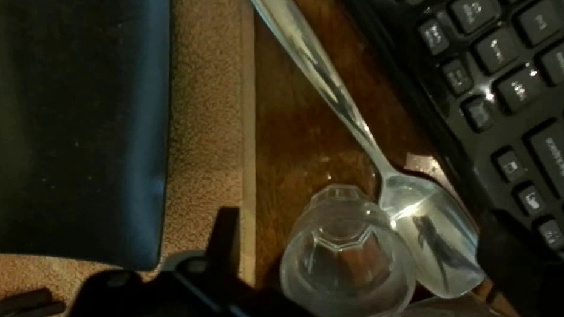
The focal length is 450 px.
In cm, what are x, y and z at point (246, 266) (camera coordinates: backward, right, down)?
(-24.0, -1.9, 5.9)

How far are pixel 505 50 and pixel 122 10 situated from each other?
0.160m

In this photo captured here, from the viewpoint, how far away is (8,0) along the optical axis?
19.7 centimetres

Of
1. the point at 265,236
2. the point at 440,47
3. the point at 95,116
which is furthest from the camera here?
the point at 265,236

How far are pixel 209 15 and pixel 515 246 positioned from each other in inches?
6.14

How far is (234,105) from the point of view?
0.711 feet

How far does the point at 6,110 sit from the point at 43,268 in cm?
9.5

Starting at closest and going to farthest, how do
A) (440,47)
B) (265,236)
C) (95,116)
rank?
(440,47), (95,116), (265,236)

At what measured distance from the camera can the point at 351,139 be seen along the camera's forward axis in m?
0.217

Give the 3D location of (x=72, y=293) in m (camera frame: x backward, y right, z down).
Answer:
(-0.250, -0.120, 0.077)

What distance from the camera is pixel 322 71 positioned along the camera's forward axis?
0.650 ft

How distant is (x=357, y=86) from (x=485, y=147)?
0.062 m

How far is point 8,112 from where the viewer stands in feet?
0.669

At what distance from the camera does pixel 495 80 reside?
0.186 meters

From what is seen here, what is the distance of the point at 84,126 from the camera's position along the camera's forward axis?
0.203 m

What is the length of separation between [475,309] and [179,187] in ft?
0.517

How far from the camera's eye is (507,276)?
140 mm

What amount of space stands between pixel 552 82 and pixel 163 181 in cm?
17.0

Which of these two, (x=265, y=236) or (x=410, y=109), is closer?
(x=410, y=109)

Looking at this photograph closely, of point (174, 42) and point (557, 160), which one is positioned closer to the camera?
point (557, 160)

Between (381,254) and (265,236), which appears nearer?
(381,254)

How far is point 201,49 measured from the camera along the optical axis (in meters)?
0.210

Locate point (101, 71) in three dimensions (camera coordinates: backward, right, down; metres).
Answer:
(-0.199, -0.081, -0.039)
